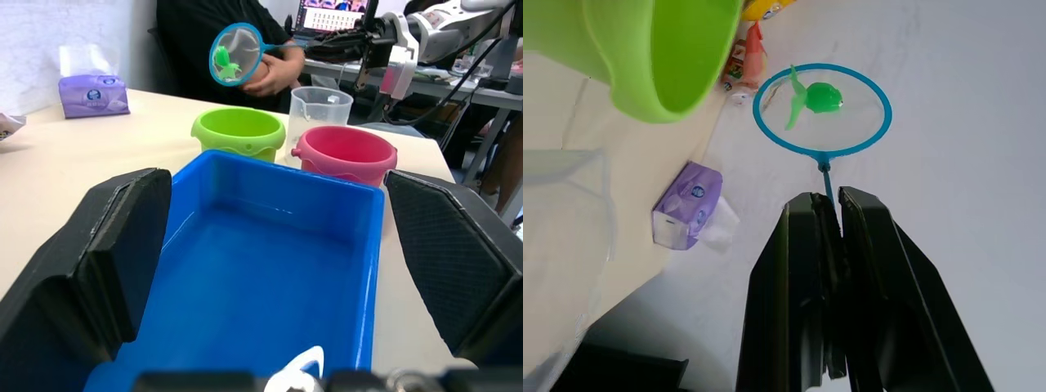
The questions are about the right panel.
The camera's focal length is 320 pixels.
Prompt: I want to know how far the surface at (740, 61) is from the camera. Use a full sentence.
Response: The camera sees the surface at (740, 61) at a depth of 43.7 cm.

Prompt: How far is the green toy fish located at (817, 99) from me, looking through this camera? Use a full sentence.
Response: As far as I can tell, the green toy fish located at (817, 99) is 16.7 cm from the camera.

Prompt: How much more distant from the viewpoint is the surface at (692, 231) than the surface at (784, 79)? Use a full sentence.
Response: The offset in depth of the surface at (692, 231) relative to the surface at (784, 79) is 29.5 cm.

Prompt: What's the depth of the surface at (664, 274) in this frame? Tell me briefly.
Response: The surface at (664, 274) is at a depth of 65.7 cm.

